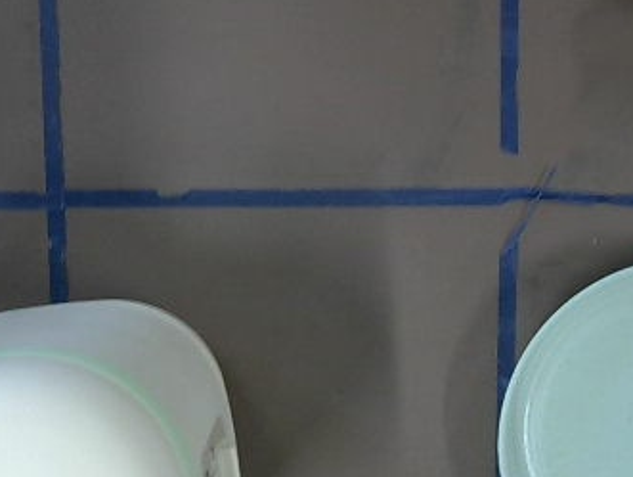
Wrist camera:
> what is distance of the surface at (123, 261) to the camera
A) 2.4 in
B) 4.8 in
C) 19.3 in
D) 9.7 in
C
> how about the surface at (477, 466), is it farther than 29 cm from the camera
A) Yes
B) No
A
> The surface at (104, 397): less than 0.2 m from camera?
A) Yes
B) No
B
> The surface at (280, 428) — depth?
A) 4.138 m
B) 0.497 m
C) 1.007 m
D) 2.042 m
B
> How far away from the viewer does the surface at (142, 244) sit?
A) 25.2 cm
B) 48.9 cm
B
